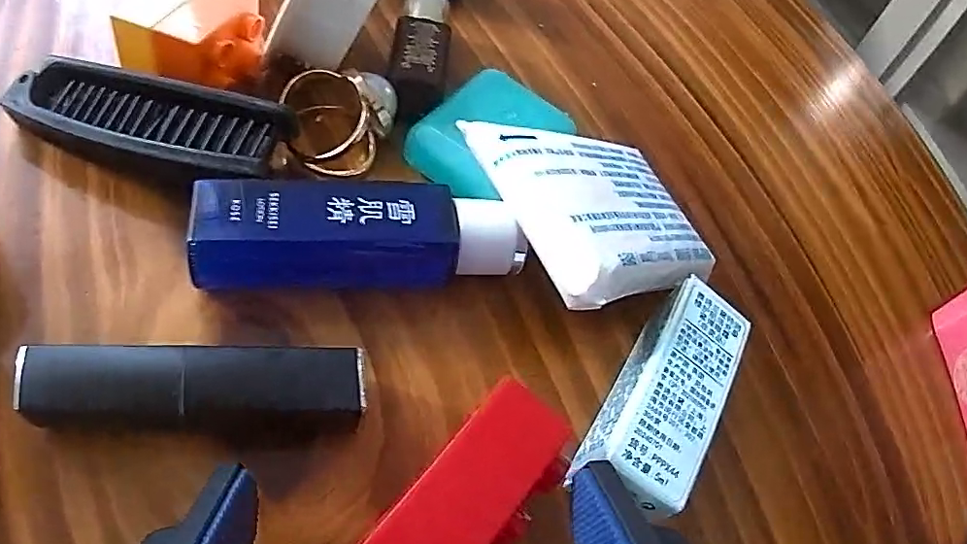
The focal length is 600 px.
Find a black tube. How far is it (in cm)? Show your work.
Pixel: (190, 383)
Edges: (188, 432), (189, 345)
Size in the image = sqrt((189 - 188)^2 + (432 - 345)^2) = 87 px
Physical size: about 1.9 cm
Depth = focal length * physical size / size in the image = 600 * 1.9 / 87 = 13.1 cm
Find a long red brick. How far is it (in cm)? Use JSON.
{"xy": [443, 534], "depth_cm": 10.8}
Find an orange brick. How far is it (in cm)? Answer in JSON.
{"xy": [185, 35], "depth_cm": 15.6}
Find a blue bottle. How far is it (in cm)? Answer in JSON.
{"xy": [332, 234], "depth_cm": 14.4}
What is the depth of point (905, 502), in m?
0.164
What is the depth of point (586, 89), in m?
0.222
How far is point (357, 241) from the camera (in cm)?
14.5
